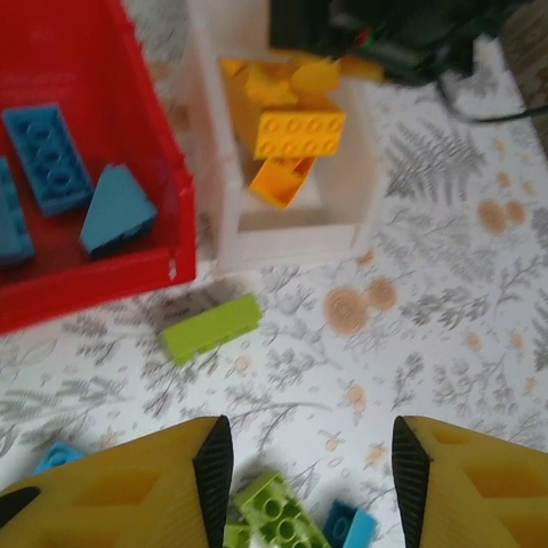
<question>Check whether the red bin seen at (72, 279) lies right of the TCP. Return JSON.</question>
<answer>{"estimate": false}</answer>
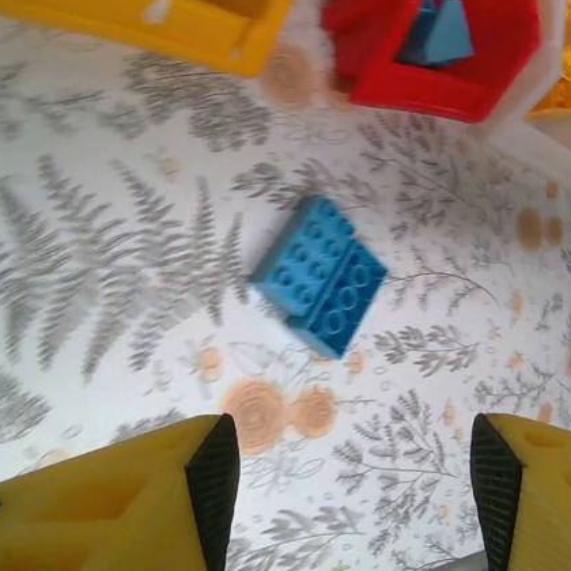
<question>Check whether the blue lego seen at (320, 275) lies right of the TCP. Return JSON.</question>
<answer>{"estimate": false}</answer>
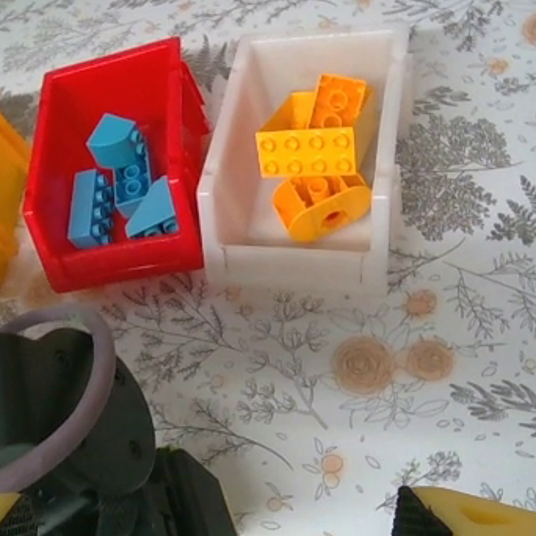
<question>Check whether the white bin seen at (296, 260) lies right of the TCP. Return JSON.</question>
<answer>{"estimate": true}</answer>
